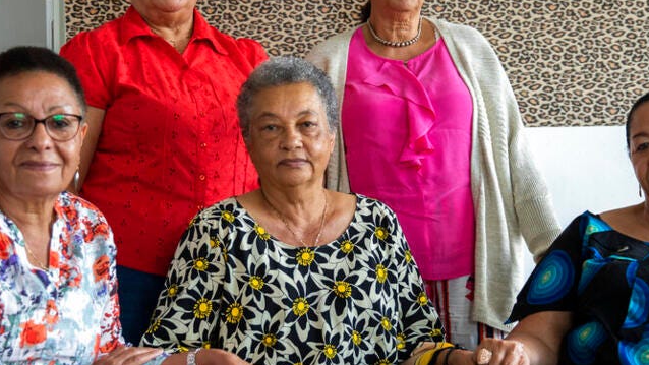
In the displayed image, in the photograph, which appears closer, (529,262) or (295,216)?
(295,216)

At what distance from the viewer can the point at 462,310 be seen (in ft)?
9.55

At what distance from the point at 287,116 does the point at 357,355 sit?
1.93ft

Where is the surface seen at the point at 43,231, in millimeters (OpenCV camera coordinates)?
(-591, 103, 2116)

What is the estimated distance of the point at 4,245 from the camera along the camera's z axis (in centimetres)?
200

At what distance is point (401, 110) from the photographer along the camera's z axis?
2.91m

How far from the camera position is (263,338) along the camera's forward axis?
227 centimetres

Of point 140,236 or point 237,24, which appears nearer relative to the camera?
point 140,236

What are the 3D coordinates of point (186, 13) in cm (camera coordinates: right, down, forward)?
(-39, -47, 281)

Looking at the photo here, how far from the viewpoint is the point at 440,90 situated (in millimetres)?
2939

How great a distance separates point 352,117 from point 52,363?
122 cm

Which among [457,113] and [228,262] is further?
[457,113]

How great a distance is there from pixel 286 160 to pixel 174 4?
2.13 ft

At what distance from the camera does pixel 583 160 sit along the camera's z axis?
394 cm

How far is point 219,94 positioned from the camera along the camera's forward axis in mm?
2768

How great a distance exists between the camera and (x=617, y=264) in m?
2.47

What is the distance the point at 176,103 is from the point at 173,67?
132 mm

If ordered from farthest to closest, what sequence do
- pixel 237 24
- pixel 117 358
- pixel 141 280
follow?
pixel 237 24
pixel 141 280
pixel 117 358

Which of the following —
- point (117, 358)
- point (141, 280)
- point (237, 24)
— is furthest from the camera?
point (237, 24)

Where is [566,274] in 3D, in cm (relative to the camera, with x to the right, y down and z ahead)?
(61, 23, 255)

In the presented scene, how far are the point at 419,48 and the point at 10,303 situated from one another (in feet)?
5.03

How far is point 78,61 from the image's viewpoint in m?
2.72

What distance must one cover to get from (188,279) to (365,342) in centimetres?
43
